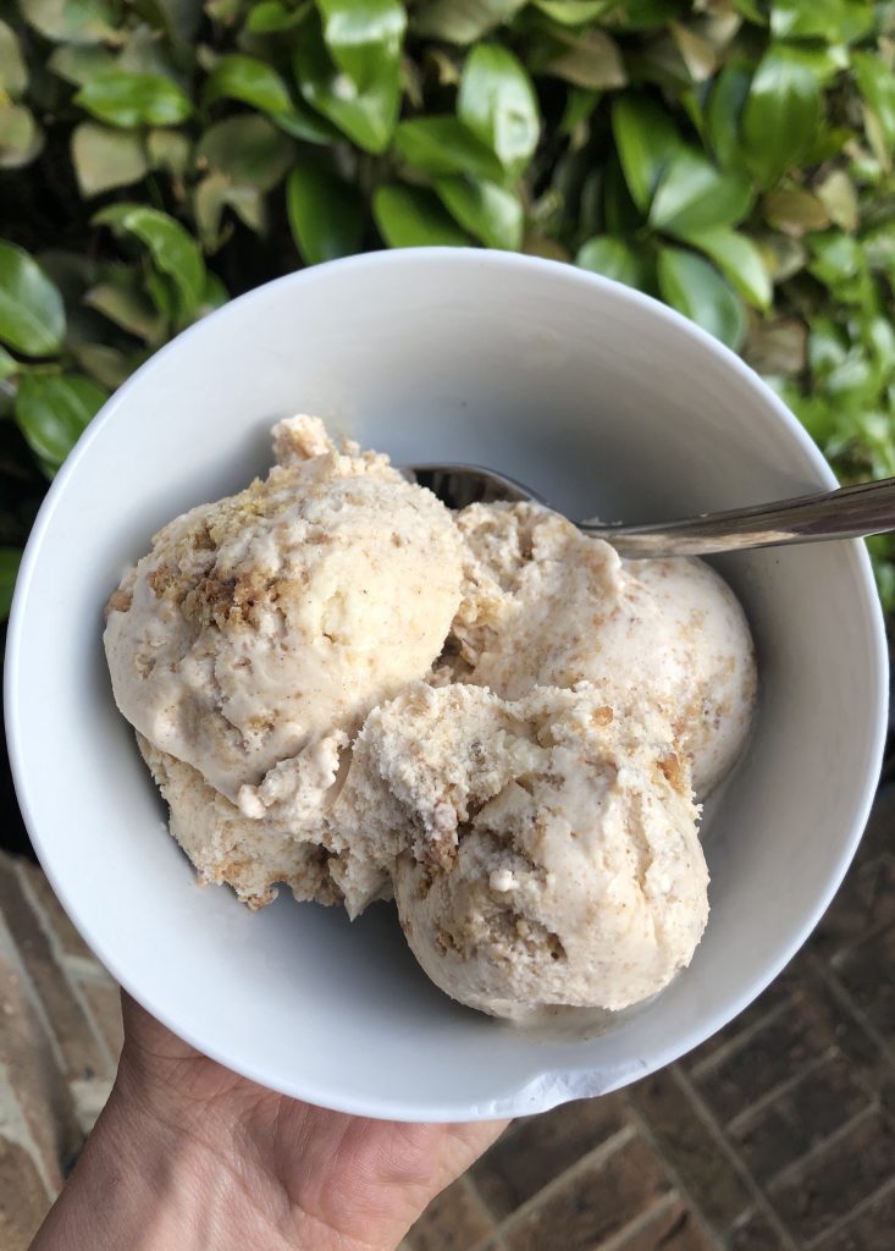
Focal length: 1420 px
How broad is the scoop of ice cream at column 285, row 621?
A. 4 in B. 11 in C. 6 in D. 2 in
D.
